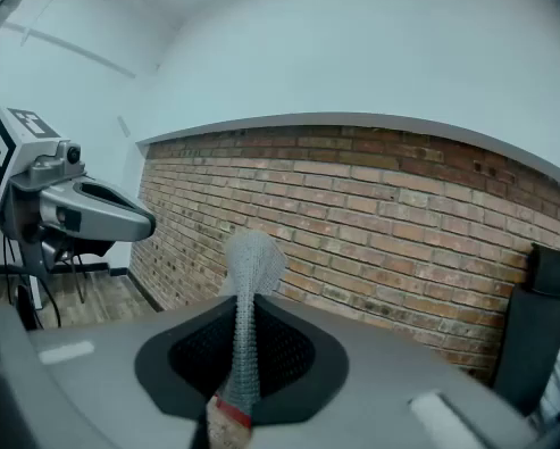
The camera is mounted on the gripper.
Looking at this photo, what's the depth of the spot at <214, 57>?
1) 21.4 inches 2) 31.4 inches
2)
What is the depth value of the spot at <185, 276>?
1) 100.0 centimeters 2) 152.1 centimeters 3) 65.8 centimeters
1)
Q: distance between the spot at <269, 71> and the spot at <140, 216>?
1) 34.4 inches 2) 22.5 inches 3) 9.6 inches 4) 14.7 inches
1)
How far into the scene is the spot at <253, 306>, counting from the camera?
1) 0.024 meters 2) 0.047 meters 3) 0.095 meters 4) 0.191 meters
3)
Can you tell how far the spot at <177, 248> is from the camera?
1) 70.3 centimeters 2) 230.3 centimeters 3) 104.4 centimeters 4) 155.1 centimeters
3)
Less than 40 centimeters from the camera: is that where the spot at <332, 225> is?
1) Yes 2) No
2)
